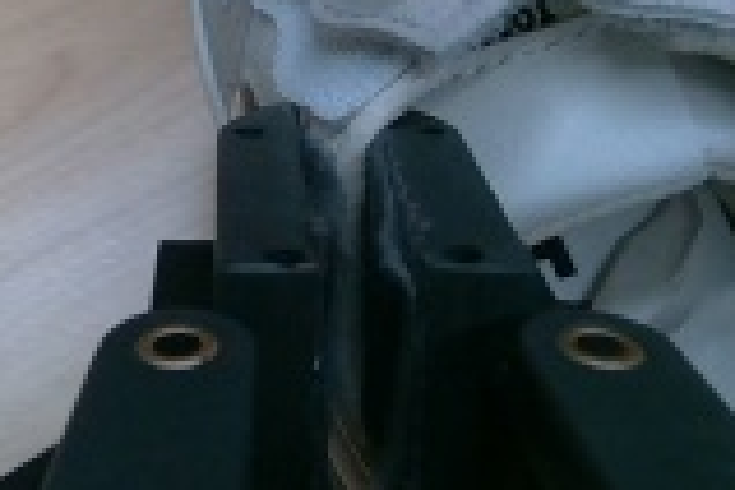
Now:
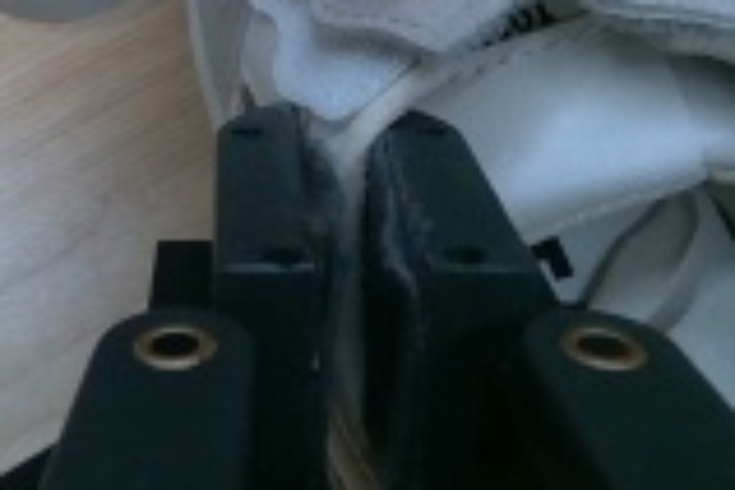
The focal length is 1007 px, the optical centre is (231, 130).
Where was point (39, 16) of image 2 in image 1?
hidden
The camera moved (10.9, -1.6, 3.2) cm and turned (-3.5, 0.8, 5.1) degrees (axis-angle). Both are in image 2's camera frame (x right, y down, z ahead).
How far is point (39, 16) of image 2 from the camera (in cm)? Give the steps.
Same point in image 1: hidden, so can't triangulate
Depth by eye ≈ 20.0 cm
